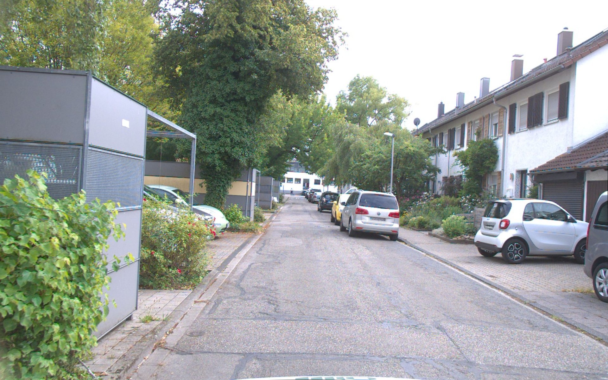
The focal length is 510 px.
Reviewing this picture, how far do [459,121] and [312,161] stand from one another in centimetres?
2795

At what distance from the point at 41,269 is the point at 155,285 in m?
4.87

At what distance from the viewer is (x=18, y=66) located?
379 cm

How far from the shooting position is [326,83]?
62.6 ft

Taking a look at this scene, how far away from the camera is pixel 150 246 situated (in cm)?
777

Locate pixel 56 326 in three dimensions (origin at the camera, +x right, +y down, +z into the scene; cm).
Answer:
(-143, 75, 290)

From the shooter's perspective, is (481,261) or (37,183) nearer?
(37,183)

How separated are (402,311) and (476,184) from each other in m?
19.4

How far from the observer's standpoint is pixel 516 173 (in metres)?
21.8

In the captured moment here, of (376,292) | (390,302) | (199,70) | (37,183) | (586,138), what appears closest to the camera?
(37,183)

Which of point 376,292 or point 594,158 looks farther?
point 594,158

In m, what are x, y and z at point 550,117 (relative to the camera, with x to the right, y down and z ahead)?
(9.09, -2.50, 19.26)

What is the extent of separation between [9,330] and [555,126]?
1933cm

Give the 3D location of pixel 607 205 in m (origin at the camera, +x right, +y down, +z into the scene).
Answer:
(5.04, 0.30, 8.62)

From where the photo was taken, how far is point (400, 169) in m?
29.1

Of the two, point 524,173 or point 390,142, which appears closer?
point 524,173

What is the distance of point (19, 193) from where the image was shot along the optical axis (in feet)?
11.0

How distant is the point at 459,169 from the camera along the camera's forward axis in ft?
96.8

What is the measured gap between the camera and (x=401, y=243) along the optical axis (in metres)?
17.1

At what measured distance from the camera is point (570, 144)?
17432mm

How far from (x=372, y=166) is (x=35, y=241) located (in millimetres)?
29027

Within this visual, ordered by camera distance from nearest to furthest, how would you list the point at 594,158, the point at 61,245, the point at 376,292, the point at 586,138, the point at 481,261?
the point at 61,245 < the point at 376,292 < the point at 481,261 < the point at 594,158 < the point at 586,138

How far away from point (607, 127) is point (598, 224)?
33.6ft
